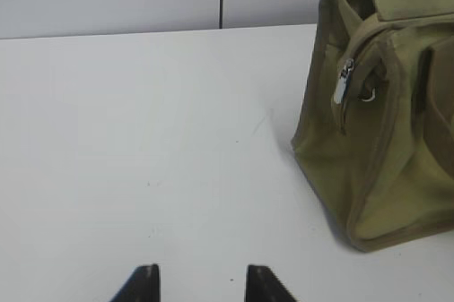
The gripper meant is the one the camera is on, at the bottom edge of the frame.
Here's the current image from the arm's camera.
In the approach direction, what's the distance between the fingertips and the silver zipper slider seen at (344, 80)?
(a) 27cm (b) 50cm (c) 93cm (d) 14cm
Answer:
(a) 27cm
Which way must you shift to be aligned with the silver zipper slider seen at (344, 80): left or right?
(a) right (b) left
Answer:
(a) right
How far left/right must the TCP travel to sit in line with the bag seen at (395, 124)?
(a) right: 15cm (b) left: 15cm
Answer:
(a) right: 15cm
I need the approach-axis distance from the fingertips to the bag seen at (395, 124).
(a) 22cm (b) 46cm (c) 93cm (d) 191cm
Answer:
(a) 22cm
Point the gripper at the silver zipper slider seen at (344, 80): going by the camera picture, up or down?
(a) up (b) down
Answer:
(a) up
